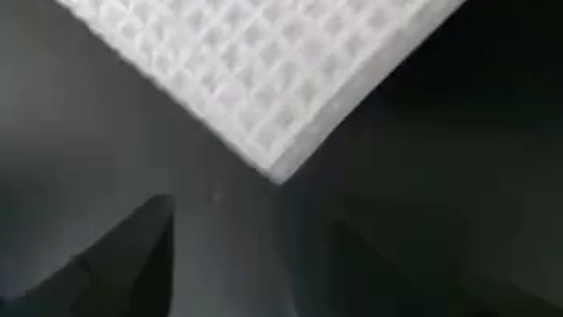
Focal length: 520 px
Prompt: Looking at this photo, what's the depth of the point at [277, 117]? No need to be exact.
Response: 6 inches

Prompt: Looking at this photo, what's the depth of the point at [162, 23]? No need to be exact.
Response: 6 inches

Prompt: Looking at this photo, what's the depth of the point at [210, 175]? No need to be exact.
Response: 7 inches

Prompt: Looking at this photo, what's the depth of the point at [477, 245]? No need to be exact.
Response: 6 inches

Prompt: Looking at this photo, what's the depth of the point at [170, 164]? No need to be exact.
Response: 7 inches

Prompt: Looking at this photo, what's the depth of the point at [232, 175]? No need to be exact.
Response: 7 inches

Prompt: Estimate the distance that separates the point at [170, 164] and the point at [277, 117]. No need to be exact.
Response: 2 inches

